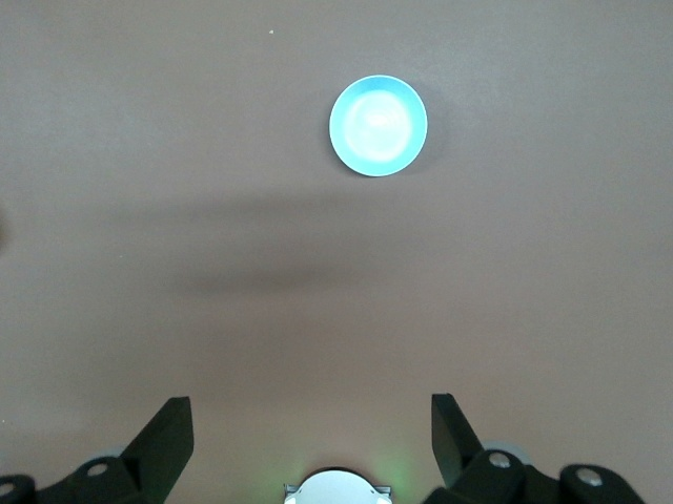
width of the blue bowl (centimeters): 12.4
the blue bowl distance from lens (centimeters): 53.6
